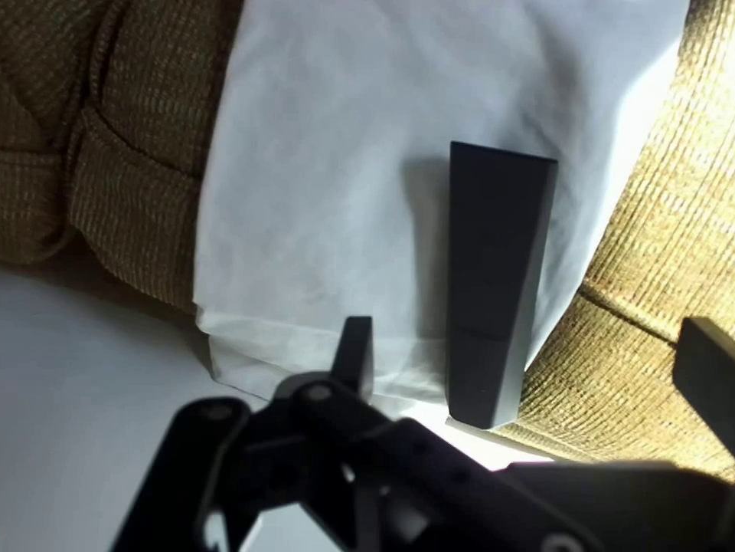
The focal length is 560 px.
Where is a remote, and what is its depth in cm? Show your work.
Pixel: (498, 252)
Edge pixels: (447, 282), (536, 295)
Apparent size = sqrt((536 - 447)^2 + (295 - 282)^2) = 90 px
Real size: about 4.3 cm
Depth = focal length * real size / apparent size = 560 * 4.3 / 90 = 26.8 cm
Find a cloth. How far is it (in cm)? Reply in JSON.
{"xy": [318, 192], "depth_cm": 26.3}
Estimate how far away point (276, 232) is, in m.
0.270
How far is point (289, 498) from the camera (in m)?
0.117
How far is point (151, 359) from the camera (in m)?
0.418
